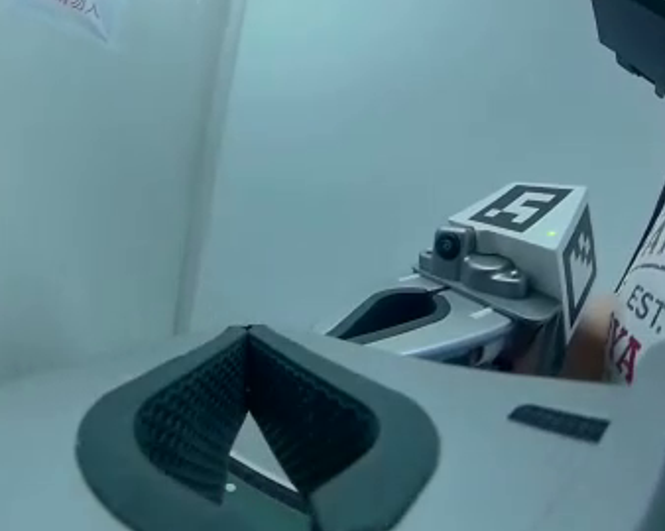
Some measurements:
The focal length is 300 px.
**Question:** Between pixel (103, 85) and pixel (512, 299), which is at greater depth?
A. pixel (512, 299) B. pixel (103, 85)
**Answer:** B.

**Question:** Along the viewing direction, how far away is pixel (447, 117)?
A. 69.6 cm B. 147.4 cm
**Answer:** A.

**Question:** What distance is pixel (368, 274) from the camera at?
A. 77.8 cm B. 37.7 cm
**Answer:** A.

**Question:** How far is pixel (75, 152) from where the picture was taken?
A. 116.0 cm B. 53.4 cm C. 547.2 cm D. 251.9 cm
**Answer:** B.

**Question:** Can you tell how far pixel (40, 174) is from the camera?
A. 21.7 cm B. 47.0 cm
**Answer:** B.

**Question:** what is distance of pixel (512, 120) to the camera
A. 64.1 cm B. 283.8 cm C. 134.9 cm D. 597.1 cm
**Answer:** A.

